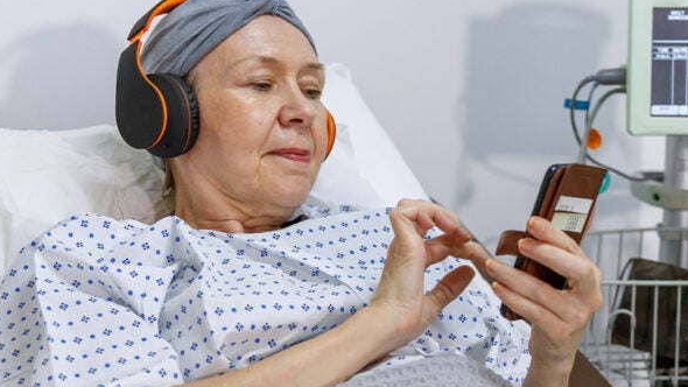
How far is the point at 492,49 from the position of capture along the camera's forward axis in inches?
85.8

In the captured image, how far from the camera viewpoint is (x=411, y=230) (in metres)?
1.24

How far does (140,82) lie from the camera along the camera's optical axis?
1428 millimetres

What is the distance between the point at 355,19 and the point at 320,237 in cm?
72

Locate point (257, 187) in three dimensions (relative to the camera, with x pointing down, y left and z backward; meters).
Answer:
(-0.01, 0.10, -1.44)

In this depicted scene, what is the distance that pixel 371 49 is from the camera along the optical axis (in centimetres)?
207

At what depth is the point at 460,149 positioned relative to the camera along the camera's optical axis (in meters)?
2.18

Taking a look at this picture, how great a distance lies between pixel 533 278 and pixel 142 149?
1.89ft

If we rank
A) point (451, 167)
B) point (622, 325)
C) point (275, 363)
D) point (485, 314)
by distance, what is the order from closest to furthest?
point (275, 363) < point (485, 314) < point (622, 325) < point (451, 167)

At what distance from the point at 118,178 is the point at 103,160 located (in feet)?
0.12

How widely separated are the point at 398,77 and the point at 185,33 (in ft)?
2.39

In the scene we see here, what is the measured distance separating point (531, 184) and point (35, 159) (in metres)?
1.04

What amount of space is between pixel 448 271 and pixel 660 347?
0.43m

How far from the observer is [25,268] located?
1.29 m

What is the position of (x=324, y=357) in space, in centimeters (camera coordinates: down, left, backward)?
(16, 2, -117)

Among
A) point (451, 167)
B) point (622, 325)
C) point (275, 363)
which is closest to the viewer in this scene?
point (275, 363)

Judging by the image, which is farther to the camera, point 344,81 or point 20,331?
point 344,81

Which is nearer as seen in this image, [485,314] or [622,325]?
[485,314]

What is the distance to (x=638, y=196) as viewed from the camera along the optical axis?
1902 millimetres

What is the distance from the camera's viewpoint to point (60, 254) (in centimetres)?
124

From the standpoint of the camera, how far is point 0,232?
4.66 feet

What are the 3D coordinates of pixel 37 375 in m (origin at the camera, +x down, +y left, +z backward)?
(0.17, 0.29, -1.13)

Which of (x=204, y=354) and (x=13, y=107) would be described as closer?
(x=204, y=354)
